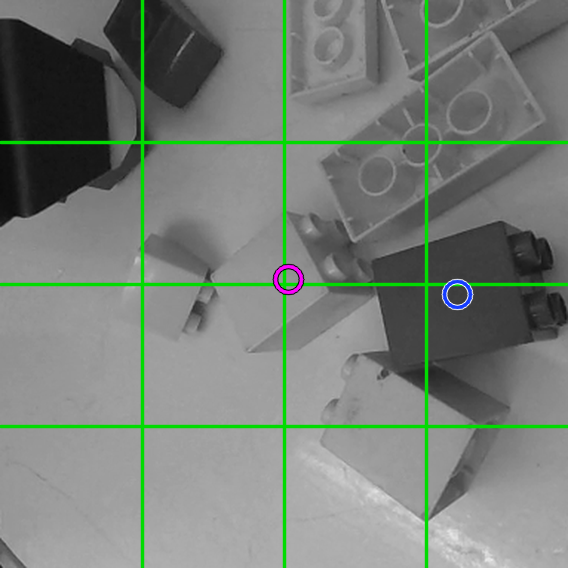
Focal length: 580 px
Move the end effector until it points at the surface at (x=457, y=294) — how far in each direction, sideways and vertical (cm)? 4.6 cm to the right, 0.3 cm up.
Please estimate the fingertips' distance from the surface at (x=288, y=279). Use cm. 9.9 cm.
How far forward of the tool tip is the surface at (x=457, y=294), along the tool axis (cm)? 6.8 cm.
